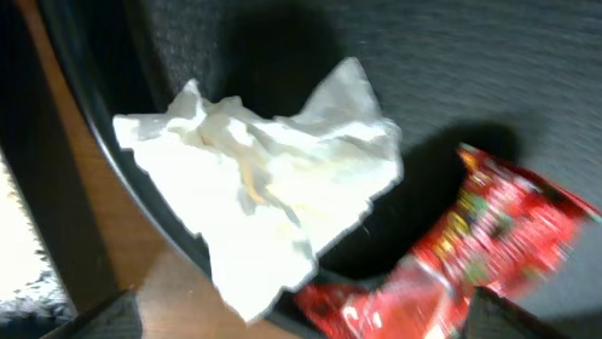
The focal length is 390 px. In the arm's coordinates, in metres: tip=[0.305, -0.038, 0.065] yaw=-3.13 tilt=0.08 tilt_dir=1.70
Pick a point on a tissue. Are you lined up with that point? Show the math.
Tissue: pixel (314, 165)
Where the gripper would land: (306, 155)
Gap right in the picture: about 0.003 m
Gap up in the picture: about 0.014 m (as if seen from straight overhead; perspective puts the point's pixel below the landing spot)
Picture right, in the arm's axes = (cos(yaw), sin(yaw)) = (cos(-3.13), sin(-3.13)) = (-1.000, -0.012)
Picture up, in the arm's axes = (-sin(yaw), cos(yaw)) = (0.012, -1.000)
Move = gap right * picture right + gap up * picture up = 0.003 * (-1.000, -0.012) + 0.014 * (0.012, -1.000) = (-0.003, -0.014) m
Target = tip + move = (0.305, -0.038) + (-0.003, -0.014) = (0.302, -0.052) m
Distance to move = sqrt((-0.003)^2 + (-0.014)^2) = 0.014 m
Lined up (within 0.02 m)? 0.014 < 0.02, so yes
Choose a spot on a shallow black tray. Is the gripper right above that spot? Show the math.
Shallow black tray: pixel (521, 49)
Where the gripper would land: (306, 155)
Gap right in the picture: about 0.078 m
Gap up in the picture: about 0.044 m
Picture right, in the arm's axes = (cos(yaw), sin(yaw)) = (cos(-3.13), sin(-3.13)) = (-1.000, -0.012)
Picture up, in the arm's axes = (-sin(yaw), cos(yaw)) = (0.012, -1.000)
Move = gap right * picture right + gap up * picture up = 0.078 * (-1.000, -0.012) + 0.044 * (0.012, -1.000) = (-0.077, -0.045) m
Target = tip + move = (0.305, -0.038) + (-0.077, -0.045) = (0.228, -0.083) m
Distance to move = sqrt((-0.077)^2 + (-0.045)^2) = 0.089 m
Lined up (within 0.02 m)? 0.089 >= 0.02, so no
